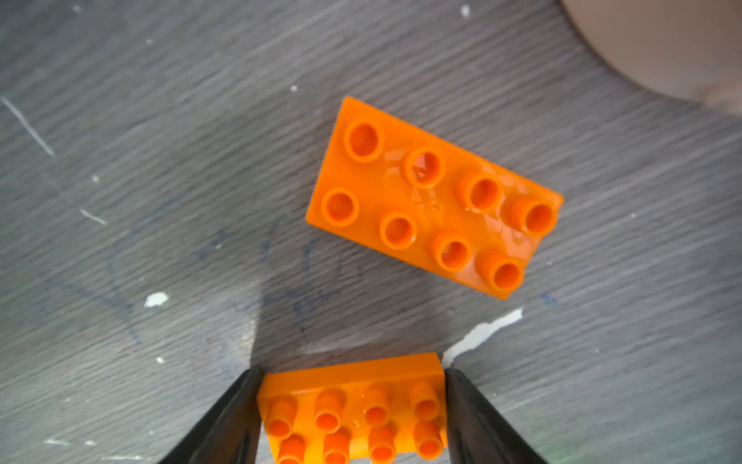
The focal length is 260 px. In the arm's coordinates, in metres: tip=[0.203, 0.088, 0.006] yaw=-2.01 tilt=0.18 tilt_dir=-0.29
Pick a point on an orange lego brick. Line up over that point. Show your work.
Orange lego brick: pixel (408, 195)
Spot straight below the gripper: (362, 381)
Offset right in the picture ≈ 0.011 m
Offset up in the picture ≈ 0.066 m
Picture right, in the arm's axes = (cos(yaw), sin(yaw)) = (cos(-2.01), sin(-2.01)) = (-0.425, -0.905)
Picture up, in the arm's axes = (-sin(yaw), cos(yaw)) = (0.905, -0.425)
Move = offset right * picture right + offset up * picture up = 0.011 * (-0.425, -0.905) + 0.066 * (0.905, -0.425) = (0.055, -0.038) m
Target = tip + move = (0.203, 0.088) + (0.055, -0.038) = (0.258, 0.050) m
Distance to move = sqrt(0.055^2 + (-0.038)^2) = 0.067 m
Lined up to begin with (within 0.02 m)? 0.067 >= 0.02, so no
